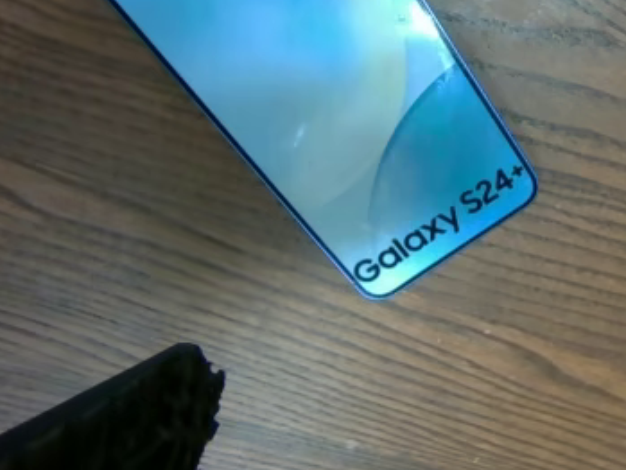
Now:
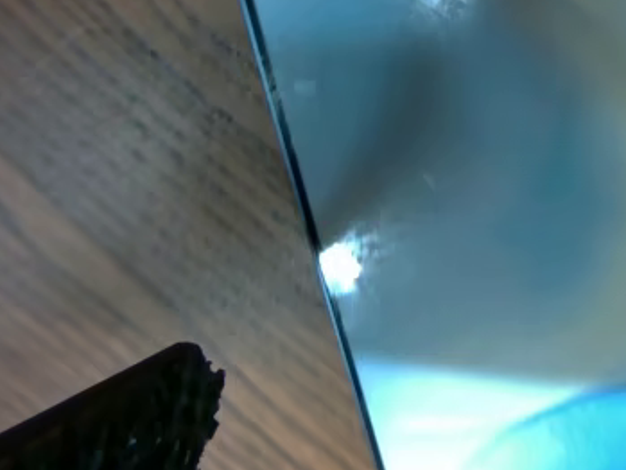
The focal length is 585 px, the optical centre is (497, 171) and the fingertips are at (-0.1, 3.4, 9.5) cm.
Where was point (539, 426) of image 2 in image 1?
[390, 157]
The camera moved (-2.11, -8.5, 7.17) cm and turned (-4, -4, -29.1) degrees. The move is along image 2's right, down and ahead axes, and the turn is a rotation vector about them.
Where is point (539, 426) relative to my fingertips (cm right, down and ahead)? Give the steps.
Same point in image 1: (390, 157)
Lens distortion: small
With the camera's turn undone = (390, 157) rotated by (4, 4, 29.1) degrees = (460, 78)
Disparity in y = 78 − 426 = -348 px
Pixels from centre = 78 − 171 = -93 px
Depth = (focal length × move down − pixels from centre × move ahead) ÷ disparity = (585 × (-8.5) − (-93) × 7.17) ÷ (-348) = (-4972.5 − (-666.81)) ÷ (-348) = -4305.69 ÷ (-348) = 12.4 cm
Right of the camera = (x − centre x) × depth ÷ focal length = (539 − 497) × 12.4 ÷ 585 = 0.9 cm
Down from the camera = (y − centre y) × depth ÷ focal length = (426 − 171) × 12.4 ÷ 585 = 5.4 cm
From the fingertips = (right, down, depth) − fingertips = (0.9, 5.4, 12.4) − (-0.1, 3.4, 9.5) = (1.0, 2.0, 2.9) cm
Is that point where the fingertips would close? no
